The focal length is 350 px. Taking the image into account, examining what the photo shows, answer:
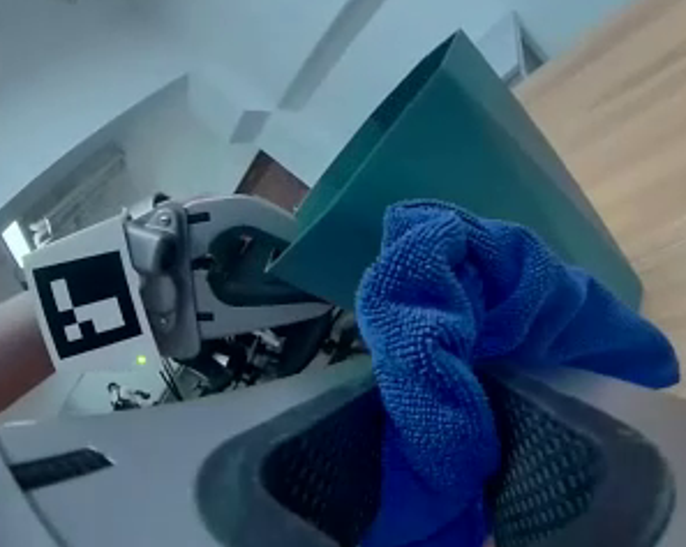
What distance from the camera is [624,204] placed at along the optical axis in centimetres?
32.1

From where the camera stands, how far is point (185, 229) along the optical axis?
240mm

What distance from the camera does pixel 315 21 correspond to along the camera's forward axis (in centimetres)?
187.9

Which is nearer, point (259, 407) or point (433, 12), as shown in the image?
point (259, 407)

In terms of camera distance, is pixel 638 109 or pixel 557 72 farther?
pixel 557 72

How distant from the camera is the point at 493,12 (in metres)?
1.503

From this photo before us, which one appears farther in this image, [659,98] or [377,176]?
[659,98]

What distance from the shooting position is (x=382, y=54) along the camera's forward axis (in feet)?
6.497

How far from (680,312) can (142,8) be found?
11.276ft

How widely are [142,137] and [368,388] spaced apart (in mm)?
4239

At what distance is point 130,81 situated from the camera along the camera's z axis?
2060 millimetres

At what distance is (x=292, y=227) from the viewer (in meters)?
0.260

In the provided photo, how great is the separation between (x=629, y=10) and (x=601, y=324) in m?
0.869

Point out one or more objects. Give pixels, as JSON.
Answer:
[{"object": "soft cloth", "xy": [470, 315]}]

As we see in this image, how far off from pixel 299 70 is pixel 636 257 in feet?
8.010

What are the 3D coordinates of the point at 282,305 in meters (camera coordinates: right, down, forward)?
(-0.044, 0.024, 0.267)

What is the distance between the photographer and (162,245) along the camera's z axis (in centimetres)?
22.3

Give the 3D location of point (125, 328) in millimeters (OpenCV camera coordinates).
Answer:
(-143, 41, 231)
